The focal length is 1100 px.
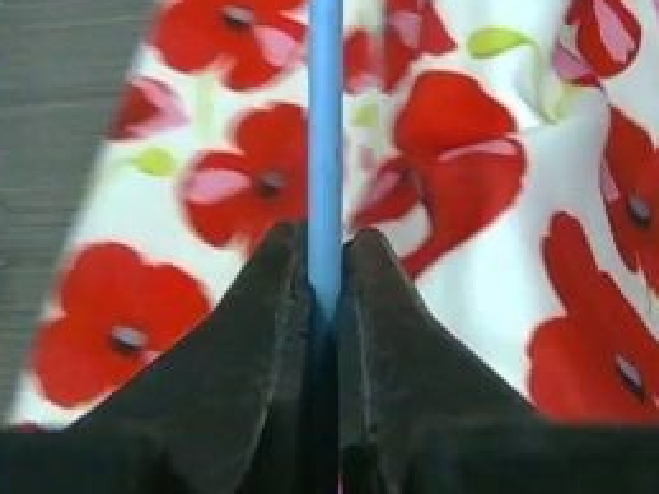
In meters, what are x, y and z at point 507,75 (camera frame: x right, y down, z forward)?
(0.042, -0.040, 0.255)

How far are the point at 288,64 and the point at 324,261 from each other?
268 millimetres

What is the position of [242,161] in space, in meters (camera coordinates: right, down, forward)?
(-0.029, -0.030, 0.378)

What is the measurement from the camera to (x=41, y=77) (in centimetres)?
42.3

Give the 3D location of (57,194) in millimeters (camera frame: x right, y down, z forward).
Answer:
(-99, -20, 403)

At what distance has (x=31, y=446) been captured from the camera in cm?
3.5

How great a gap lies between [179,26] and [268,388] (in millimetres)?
331

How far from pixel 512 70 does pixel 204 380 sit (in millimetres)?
178

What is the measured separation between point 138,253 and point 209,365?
281mm

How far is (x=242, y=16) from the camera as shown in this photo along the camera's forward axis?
0.401m

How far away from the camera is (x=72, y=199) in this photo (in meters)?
0.401

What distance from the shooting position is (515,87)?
254 mm

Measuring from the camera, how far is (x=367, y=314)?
4.30 inches

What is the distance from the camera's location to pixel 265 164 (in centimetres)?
37.6

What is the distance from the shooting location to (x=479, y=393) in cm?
9.0

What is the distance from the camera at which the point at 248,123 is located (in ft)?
1.260
